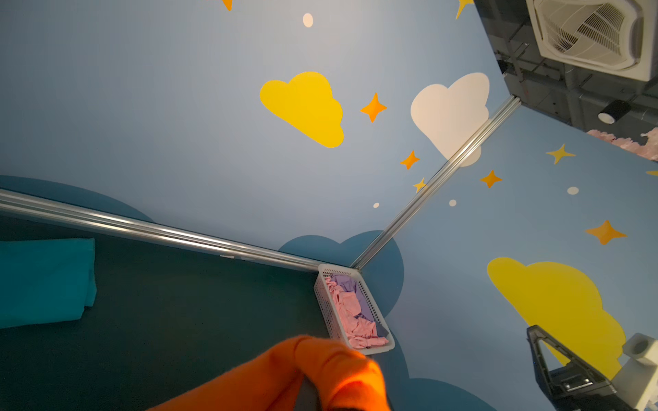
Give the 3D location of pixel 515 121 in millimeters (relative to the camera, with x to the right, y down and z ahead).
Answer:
(636, -296, 768)

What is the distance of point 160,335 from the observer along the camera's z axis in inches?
20.49

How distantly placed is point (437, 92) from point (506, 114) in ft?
1.04

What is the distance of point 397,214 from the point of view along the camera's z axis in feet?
3.16

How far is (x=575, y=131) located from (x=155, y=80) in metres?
1.06

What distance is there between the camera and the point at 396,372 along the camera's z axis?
0.84m

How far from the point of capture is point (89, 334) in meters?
0.45

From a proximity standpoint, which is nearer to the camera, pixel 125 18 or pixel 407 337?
pixel 125 18

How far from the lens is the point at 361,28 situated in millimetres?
489

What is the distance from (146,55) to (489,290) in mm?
997

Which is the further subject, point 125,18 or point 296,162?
point 296,162

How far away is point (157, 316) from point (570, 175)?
113.4cm

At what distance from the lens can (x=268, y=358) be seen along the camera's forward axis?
0.340ft

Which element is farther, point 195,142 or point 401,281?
point 401,281

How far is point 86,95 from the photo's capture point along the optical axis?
0.42 m

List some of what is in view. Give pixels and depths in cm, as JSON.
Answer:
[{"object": "orange cloth", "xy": [320, 370], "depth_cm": 7.6}]

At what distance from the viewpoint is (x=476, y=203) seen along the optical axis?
0.79 metres

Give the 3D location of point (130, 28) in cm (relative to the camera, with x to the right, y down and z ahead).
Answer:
(-32.4, -29.2, 38.2)
